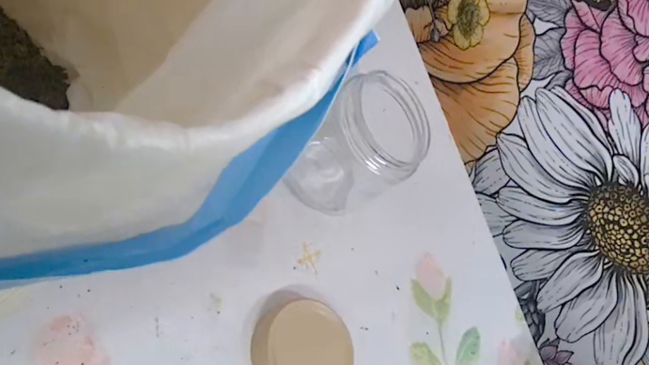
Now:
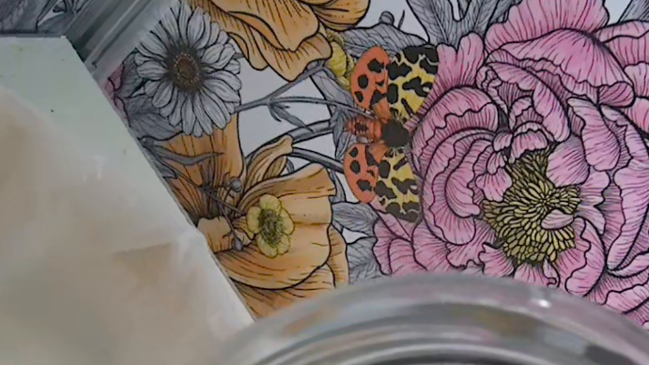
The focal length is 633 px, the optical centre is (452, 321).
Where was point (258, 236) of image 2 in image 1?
[455, 27]
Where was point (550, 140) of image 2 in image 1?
out of view
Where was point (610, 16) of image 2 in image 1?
out of view
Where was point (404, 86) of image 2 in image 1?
out of view
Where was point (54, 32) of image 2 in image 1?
out of view
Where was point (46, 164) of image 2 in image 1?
out of view
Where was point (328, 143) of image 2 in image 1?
out of view
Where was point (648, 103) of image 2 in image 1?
out of view
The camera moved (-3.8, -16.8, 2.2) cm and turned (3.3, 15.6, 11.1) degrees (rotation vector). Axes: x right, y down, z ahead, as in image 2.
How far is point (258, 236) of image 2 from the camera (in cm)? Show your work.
Match in image 1: (455, 27)
Lens distortion: small, but non-square pixels can throw off triangulation
Depth ≈ 69.2 cm
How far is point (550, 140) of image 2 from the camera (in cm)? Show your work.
Match in image 1: out of view, so can't triangulate
Depth ≈ 57.0 cm
